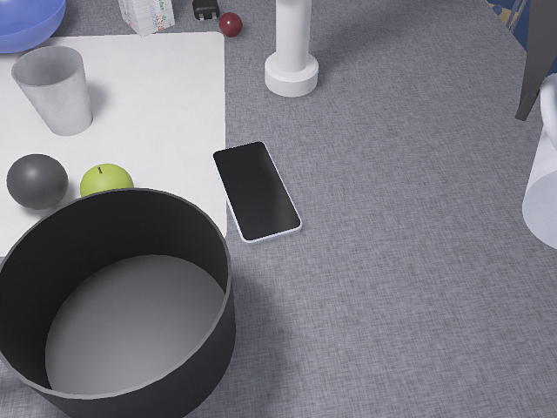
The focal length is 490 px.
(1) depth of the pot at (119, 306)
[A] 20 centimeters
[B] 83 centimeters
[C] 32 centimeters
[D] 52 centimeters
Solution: [D] 52 centimeters
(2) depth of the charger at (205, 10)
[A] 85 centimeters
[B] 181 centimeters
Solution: [A] 85 centimeters
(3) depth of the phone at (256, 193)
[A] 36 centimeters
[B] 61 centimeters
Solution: [B] 61 centimeters
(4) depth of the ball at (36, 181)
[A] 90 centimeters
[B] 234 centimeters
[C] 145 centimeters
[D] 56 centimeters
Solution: [D] 56 centimeters
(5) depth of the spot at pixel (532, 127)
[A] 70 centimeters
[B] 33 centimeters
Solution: [A] 70 centimeters
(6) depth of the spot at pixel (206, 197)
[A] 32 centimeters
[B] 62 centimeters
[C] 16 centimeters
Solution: [B] 62 centimeters
